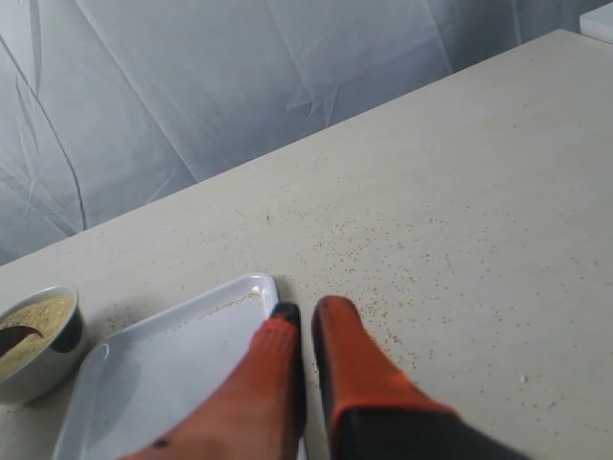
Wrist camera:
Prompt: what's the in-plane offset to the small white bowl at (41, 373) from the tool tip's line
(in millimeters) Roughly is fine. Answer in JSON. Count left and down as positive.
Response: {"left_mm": 216, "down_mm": 189}

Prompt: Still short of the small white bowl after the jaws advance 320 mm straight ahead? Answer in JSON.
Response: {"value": false}

